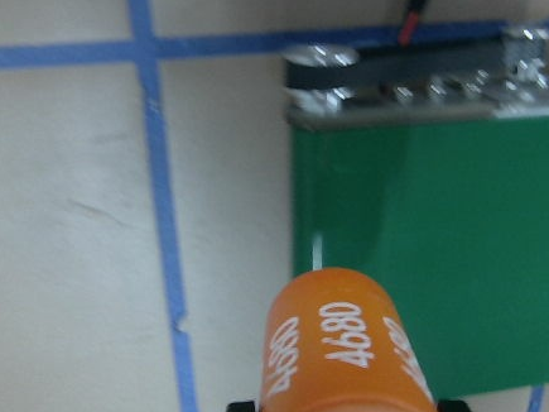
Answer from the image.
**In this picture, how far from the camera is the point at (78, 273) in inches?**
12.3 inches

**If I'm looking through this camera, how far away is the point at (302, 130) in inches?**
8.9 inches

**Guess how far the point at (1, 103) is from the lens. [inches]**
10.6 inches

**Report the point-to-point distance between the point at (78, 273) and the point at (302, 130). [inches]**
6.2 inches

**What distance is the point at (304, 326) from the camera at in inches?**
6.2 inches

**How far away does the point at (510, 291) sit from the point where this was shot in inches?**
10.7 inches

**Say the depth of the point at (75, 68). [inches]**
10.6 inches

